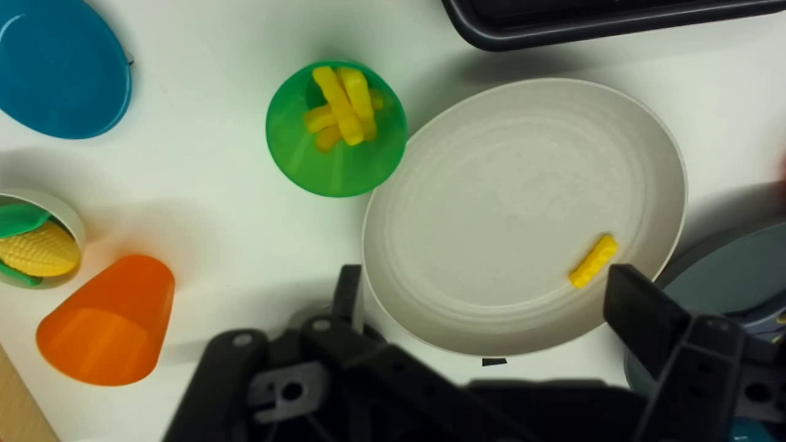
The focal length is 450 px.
Prompt: Hey, how wide's the green cup?
Response: 81mm

Prompt: how far the round pale plate at (503, 196) from the blue lid at (61, 67)
Response: 317mm

